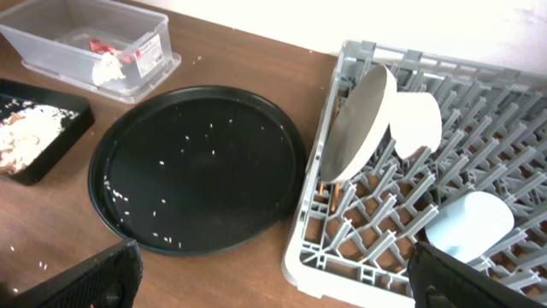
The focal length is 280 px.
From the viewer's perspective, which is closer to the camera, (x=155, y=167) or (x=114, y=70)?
(x=155, y=167)

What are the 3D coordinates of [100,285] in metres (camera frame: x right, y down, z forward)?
(-0.046, 0.035, 0.073)

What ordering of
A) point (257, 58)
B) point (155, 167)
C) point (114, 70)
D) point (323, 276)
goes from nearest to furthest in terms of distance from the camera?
point (323, 276)
point (155, 167)
point (114, 70)
point (257, 58)

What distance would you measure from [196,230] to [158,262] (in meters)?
0.07

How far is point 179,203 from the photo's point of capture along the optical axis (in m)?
0.44

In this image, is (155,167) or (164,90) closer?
(155,167)

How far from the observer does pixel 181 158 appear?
49.5cm

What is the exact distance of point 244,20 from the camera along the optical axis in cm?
77.6

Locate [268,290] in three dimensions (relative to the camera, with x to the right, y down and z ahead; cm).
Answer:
(-0.3, 18.4, 37.0)

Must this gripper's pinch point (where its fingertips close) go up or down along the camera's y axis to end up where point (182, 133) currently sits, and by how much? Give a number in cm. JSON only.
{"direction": "up", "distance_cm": 7.3}

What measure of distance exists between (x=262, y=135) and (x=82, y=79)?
0.41m

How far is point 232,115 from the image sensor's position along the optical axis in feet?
1.87

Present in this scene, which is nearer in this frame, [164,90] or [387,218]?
[387,218]

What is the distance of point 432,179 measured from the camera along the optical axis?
0.38 metres

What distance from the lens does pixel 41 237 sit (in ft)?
1.31

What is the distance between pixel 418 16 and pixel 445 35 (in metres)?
0.07

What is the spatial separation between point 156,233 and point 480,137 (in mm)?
628

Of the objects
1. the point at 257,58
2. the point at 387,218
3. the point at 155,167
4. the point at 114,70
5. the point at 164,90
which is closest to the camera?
the point at 387,218

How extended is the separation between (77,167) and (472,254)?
0.62 metres

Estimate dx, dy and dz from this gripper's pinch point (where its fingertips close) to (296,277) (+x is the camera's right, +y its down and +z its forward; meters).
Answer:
(0.032, 0.125, 0.260)

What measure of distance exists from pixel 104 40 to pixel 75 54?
0.24 m

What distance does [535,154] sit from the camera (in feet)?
1.66

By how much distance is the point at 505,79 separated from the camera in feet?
1.86

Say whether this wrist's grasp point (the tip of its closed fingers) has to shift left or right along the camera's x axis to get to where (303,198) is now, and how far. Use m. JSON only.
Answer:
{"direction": "right", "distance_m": 0.041}

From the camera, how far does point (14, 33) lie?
543 mm

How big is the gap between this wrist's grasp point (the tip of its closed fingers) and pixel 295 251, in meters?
0.28

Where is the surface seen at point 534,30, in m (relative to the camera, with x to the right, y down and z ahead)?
(0.512, -0.238, 0.536)
